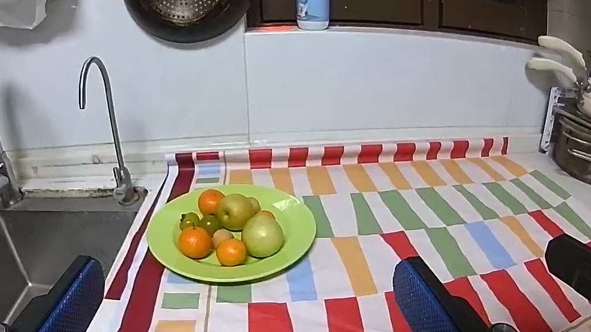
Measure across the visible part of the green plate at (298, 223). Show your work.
Physical size ≈ 21.8 cm
Opposite edges: (146, 234), (315, 234)
Size in the image = 315 - 146 = 169 px
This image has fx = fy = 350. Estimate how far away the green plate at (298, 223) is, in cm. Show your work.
Depth = focal length · physical size / size in the image = 350 · 21.8 / 169 = 45.1 cm
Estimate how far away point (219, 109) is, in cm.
63.9
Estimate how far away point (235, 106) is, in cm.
63.7
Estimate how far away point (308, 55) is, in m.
0.600
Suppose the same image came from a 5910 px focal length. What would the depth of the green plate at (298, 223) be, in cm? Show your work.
Depth = focal length · physical size / size in the image = 5910 · 21.8 / 169 = 762.4 cm
